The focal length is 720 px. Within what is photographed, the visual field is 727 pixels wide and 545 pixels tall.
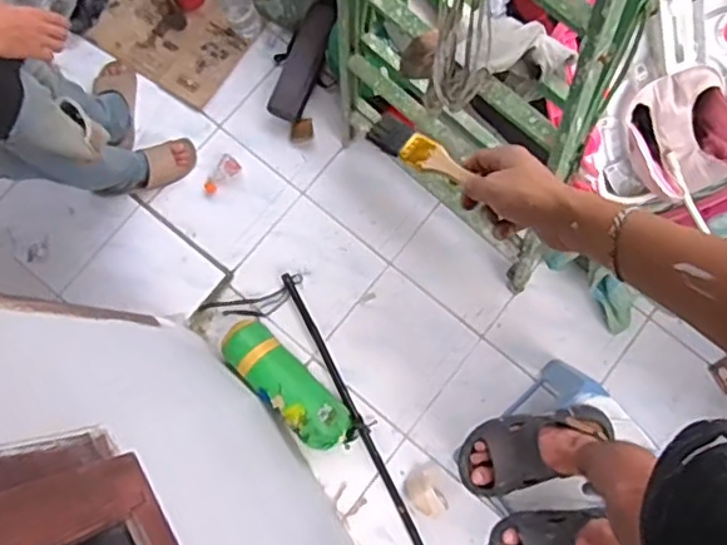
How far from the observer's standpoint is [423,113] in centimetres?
134.4

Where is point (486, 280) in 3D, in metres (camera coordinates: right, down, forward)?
(0.308, 0.013, 1.748)

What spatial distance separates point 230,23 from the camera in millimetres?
1904

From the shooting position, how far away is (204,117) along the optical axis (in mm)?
1908

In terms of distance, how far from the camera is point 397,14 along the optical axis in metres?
1.096

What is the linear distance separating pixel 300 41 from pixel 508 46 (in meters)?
0.922

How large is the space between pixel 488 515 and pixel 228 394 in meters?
0.666

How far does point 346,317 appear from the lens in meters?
1.802

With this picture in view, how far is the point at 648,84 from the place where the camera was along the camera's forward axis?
1370 mm

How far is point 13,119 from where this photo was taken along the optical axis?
3.938 ft

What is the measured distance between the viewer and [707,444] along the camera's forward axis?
2.338 ft

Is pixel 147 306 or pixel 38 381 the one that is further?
pixel 147 306

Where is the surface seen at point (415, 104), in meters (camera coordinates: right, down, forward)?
(0.103, -0.328, 1.355)

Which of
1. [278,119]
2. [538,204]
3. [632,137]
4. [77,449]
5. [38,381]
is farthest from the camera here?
[278,119]

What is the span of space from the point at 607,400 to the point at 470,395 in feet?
1.644

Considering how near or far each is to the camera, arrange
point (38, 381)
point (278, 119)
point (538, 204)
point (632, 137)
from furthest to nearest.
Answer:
1. point (278, 119)
2. point (632, 137)
3. point (38, 381)
4. point (538, 204)

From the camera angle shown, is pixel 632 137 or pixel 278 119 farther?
pixel 278 119

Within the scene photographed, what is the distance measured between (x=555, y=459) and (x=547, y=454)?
0.016 m

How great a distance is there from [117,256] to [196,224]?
20.4 centimetres

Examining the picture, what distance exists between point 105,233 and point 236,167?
34.3 cm

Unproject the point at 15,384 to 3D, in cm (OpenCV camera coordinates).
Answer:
(-45.6, 14.0, 103.5)

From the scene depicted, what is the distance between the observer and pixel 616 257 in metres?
0.483

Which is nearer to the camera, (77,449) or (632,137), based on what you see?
(77,449)
